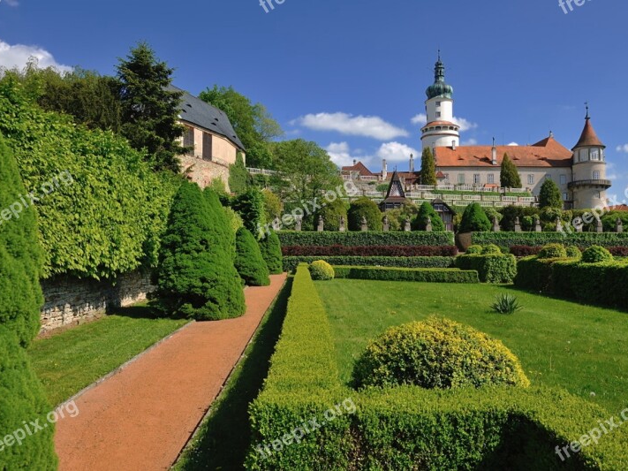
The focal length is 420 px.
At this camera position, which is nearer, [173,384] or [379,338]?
[379,338]

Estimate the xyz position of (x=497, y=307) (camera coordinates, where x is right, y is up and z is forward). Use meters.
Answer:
(4.93, -1.92, 11.22)

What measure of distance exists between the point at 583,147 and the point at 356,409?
79659 mm

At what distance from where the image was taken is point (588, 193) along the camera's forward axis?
222ft

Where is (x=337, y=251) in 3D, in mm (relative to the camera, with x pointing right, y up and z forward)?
(1748, -1151, 30722)

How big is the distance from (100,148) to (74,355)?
236 inches

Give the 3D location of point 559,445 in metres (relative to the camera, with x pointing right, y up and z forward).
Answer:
(1.62, -1.39, 2.74)

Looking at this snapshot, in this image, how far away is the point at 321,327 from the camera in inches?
250

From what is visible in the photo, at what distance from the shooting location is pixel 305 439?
3204 mm

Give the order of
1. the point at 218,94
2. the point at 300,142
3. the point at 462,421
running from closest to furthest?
the point at 462,421 < the point at 300,142 < the point at 218,94

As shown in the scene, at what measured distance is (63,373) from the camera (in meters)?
6.55

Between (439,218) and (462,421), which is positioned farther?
(439,218)

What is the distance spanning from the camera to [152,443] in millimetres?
4531

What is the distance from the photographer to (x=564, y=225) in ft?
153

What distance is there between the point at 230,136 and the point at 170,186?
1352 inches

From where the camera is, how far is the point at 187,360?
24.4 ft

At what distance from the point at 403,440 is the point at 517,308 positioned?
9743 millimetres

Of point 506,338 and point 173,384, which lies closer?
point 173,384

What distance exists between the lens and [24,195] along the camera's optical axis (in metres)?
5.79

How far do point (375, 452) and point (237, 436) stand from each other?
1.87 metres

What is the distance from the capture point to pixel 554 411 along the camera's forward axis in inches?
122

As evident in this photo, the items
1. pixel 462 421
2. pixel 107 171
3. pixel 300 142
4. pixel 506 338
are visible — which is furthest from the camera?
pixel 300 142

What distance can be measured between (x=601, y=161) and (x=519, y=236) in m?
43.5
